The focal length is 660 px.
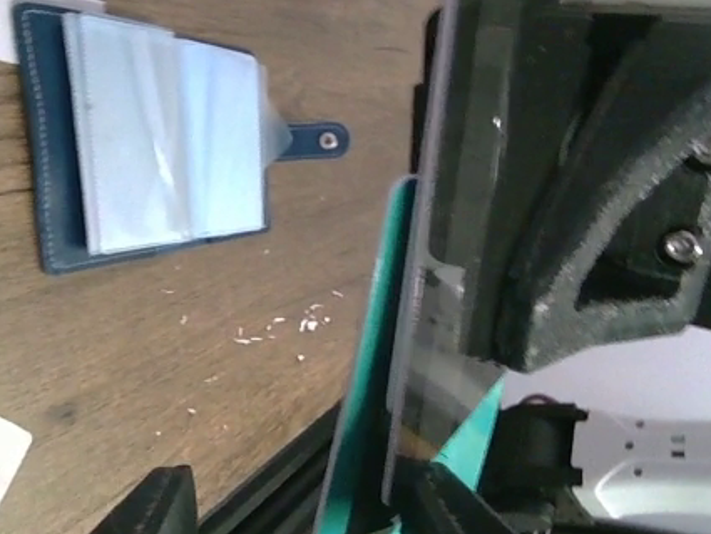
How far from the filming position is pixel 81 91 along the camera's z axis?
246 mm

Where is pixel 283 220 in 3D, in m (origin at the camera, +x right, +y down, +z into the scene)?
(-0.045, -0.029, 0.404)

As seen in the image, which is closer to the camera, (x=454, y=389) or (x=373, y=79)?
(x=454, y=389)

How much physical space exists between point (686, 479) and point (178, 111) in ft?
1.24

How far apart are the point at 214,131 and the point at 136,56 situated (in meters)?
0.06

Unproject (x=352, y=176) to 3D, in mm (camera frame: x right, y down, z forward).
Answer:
(-3, -67, 490)

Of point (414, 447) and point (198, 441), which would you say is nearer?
point (414, 447)

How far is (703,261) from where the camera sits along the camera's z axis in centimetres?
14.0

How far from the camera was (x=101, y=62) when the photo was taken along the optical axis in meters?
0.25

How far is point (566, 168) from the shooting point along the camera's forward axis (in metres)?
0.11

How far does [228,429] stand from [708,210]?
0.28 metres

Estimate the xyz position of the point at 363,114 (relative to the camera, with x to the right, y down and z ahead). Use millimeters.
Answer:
(6, -117, 508)

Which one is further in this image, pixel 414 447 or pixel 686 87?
pixel 686 87

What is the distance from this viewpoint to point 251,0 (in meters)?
0.37

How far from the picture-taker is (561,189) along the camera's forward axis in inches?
4.15

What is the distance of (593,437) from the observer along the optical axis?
47.9 cm

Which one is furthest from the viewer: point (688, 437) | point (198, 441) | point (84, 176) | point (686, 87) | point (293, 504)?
point (688, 437)

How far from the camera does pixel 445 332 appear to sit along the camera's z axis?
0.09 metres

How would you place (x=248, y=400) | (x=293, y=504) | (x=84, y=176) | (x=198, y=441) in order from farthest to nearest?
(x=293, y=504) → (x=248, y=400) → (x=198, y=441) → (x=84, y=176)

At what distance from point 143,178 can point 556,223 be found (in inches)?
8.49

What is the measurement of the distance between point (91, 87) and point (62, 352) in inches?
4.18

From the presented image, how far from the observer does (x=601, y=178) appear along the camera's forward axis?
0.11 metres

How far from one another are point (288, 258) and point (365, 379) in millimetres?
325
